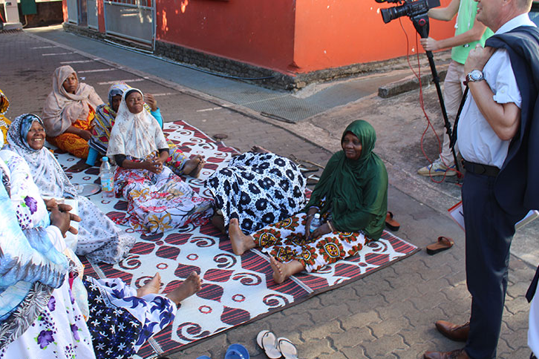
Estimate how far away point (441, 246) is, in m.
3.832
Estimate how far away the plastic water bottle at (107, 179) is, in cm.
468.0
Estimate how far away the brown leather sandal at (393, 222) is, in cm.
410.5
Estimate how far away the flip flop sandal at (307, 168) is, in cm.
515.6
